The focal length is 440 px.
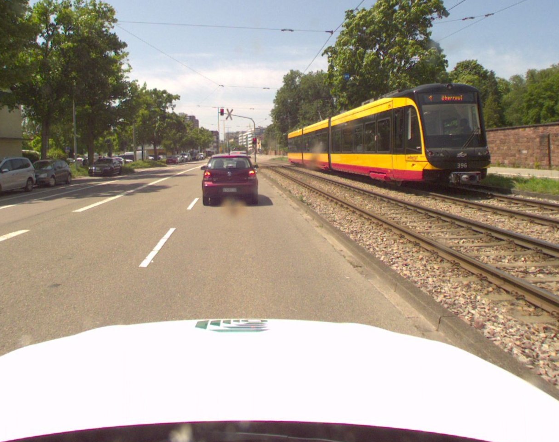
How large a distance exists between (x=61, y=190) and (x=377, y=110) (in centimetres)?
1463

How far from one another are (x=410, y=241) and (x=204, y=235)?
3517mm

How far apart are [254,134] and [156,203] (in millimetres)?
37117

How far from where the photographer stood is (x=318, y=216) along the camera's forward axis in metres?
9.92

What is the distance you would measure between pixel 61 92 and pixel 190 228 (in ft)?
81.6

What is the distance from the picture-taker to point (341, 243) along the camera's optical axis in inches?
302

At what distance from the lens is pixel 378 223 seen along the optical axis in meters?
9.42

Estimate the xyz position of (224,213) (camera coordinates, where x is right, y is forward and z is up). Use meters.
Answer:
(-1.39, 10.72, 0.18)

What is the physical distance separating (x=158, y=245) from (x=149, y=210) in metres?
4.66

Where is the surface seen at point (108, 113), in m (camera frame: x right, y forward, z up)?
(-14.81, 35.82, 9.02)

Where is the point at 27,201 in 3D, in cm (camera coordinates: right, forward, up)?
(-938, 1549, 68)

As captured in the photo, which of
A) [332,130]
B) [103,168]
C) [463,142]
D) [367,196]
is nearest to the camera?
[463,142]

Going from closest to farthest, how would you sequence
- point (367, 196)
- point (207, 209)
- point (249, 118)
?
point (207, 209), point (367, 196), point (249, 118)

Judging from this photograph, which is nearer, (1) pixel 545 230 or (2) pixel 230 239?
(2) pixel 230 239

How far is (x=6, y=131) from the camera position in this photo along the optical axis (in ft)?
114

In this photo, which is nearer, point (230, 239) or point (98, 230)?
point (230, 239)

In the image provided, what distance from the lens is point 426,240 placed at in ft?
24.3

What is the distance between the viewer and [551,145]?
70.5 feet

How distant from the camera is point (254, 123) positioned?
48.9 meters

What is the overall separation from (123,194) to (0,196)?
21.8 ft

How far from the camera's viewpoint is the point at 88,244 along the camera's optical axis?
7.18m

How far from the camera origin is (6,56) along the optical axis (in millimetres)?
18232
